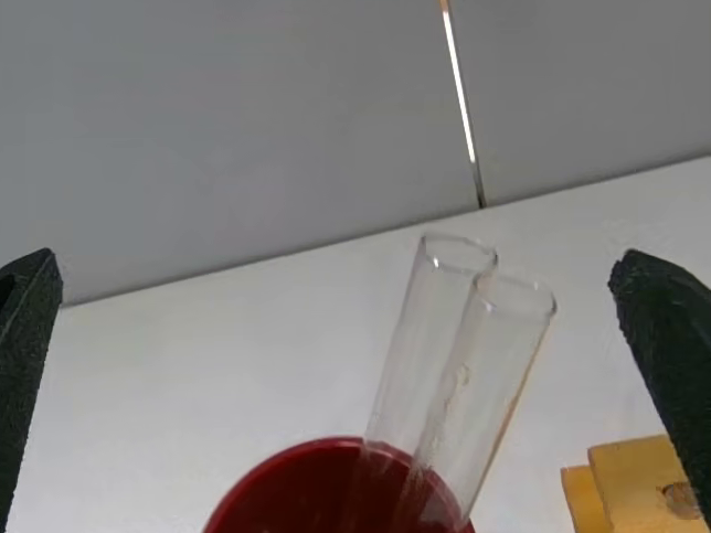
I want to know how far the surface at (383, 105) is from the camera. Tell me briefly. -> The distance from the camera to the surface at (383, 105) is 34.5 centimetres.
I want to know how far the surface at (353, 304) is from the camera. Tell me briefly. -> The distance from the camera to the surface at (353, 304) is 37.9 centimetres.
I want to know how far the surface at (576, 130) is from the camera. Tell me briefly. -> The distance from the camera to the surface at (576, 130) is 36.6 centimetres.
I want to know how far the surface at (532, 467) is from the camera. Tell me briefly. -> The distance from the camera to the surface at (532, 467) is 29.5 centimetres.
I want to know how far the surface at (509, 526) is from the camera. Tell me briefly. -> The distance from the camera to the surface at (509, 526) is 28.0 centimetres.
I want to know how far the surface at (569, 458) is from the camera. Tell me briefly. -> The distance from the camera to the surface at (569, 458) is 29.4 centimetres.
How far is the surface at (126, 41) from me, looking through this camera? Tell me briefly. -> The surface at (126, 41) is at a depth of 31.1 centimetres.
